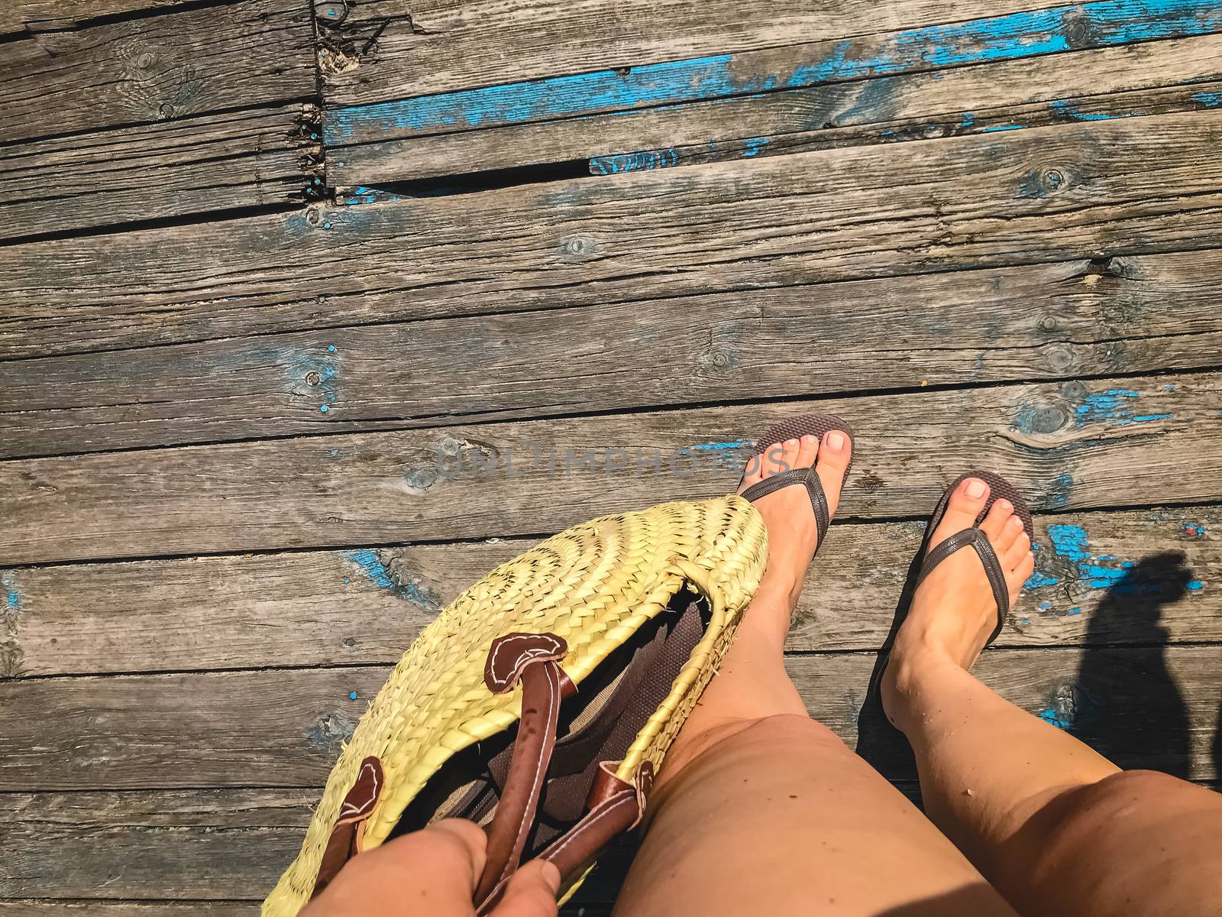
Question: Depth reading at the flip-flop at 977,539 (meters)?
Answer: The flip-flop at 977,539 appears at a camera distance of 0.695 metres.

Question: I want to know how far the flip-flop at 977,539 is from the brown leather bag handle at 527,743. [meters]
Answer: The brown leather bag handle at 527,743 lies at a distance from the flip-flop at 977,539 of about 0.407 metres.

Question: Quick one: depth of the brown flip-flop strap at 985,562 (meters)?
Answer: The camera sees the brown flip-flop strap at 985,562 at a depth of 0.701 metres.

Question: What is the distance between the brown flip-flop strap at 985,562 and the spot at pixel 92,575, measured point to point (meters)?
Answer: distance from the brown flip-flop strap at 985,562 to the spot at pixel 92,575 is roughly 0.794 metres

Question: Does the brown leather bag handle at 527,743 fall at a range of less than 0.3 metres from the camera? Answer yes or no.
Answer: No

